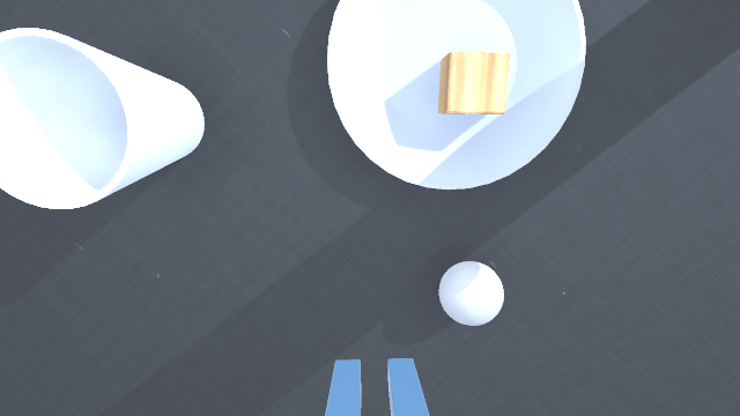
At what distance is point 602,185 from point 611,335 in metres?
0.117

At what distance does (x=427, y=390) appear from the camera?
31.1 centimetres

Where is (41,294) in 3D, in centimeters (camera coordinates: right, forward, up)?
(-24.3, 29.3, -6.4)

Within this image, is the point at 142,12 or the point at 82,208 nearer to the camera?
the point at 142,12

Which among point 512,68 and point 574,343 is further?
point 574,343

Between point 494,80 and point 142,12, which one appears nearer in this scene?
point 494,80

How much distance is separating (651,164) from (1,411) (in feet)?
1.722

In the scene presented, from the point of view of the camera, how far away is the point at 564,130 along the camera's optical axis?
26.6 cm

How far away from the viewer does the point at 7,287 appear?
29.2 cm

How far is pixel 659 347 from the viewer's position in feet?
0.993

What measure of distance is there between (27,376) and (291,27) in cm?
33.3

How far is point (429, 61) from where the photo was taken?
0.252m

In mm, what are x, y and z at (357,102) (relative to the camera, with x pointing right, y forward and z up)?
(-8, 246, 66)

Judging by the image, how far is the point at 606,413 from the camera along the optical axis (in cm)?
31.6

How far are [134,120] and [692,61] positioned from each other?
0.325m

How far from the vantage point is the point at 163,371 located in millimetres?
308

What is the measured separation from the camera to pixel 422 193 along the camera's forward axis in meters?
0.276
